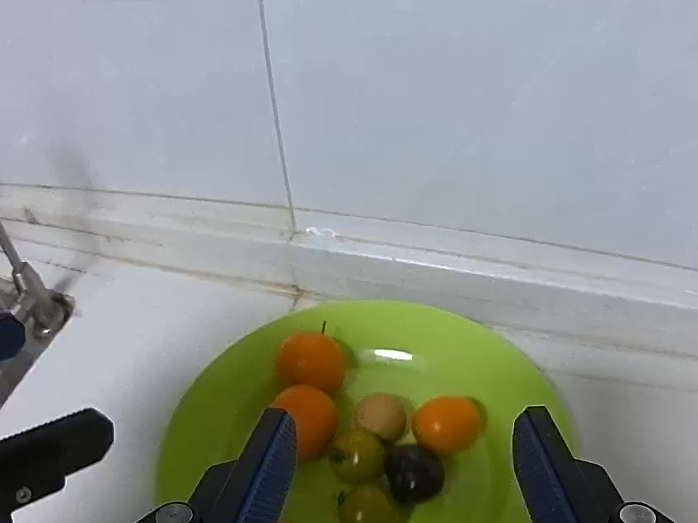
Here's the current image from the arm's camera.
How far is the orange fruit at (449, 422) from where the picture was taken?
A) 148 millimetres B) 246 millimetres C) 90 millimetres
B)
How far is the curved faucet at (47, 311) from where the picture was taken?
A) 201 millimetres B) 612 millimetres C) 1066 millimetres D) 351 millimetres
D)
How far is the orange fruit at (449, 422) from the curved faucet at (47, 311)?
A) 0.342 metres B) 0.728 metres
A)
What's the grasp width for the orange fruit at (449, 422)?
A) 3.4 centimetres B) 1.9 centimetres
A)
